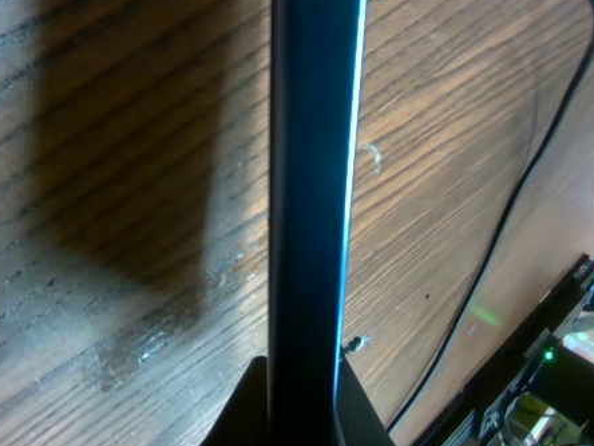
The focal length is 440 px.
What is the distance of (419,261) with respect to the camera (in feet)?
0.81

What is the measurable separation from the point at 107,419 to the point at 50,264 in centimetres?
6.7

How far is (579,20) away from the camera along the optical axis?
241mm

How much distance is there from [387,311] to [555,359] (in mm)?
303

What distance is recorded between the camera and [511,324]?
459mm

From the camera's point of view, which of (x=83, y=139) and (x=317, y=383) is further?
(x=83, y=139)

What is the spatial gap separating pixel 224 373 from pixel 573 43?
258 millimetres

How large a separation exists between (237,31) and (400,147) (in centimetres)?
9.5

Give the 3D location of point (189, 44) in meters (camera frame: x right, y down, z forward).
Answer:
(-0.027, -0.044, 0.106)

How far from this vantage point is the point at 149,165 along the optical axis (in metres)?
0.11

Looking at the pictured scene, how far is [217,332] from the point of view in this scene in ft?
0.53

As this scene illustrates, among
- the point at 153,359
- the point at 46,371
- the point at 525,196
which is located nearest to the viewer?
the point at 46,371

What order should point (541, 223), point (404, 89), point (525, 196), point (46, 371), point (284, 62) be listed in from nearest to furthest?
1. point (284, 62)
2. point (46, 371)
3. point (404, 89)
4. point (525, 196)
5. point (541, 223)

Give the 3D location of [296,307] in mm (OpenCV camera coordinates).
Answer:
(0, 12, 60)

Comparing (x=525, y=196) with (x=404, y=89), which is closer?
(x=404, y=89)

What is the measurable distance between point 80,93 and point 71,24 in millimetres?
14

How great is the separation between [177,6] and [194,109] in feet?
0.08

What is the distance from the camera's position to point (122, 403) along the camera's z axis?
0.15 meters

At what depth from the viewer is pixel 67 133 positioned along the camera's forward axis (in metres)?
0.10

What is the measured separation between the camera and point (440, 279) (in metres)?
0.28

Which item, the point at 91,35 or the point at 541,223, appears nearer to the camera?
the point at 91,35

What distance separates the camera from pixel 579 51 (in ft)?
0.85

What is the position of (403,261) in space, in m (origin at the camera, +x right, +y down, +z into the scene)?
(0.057, 0.021, 0.234)
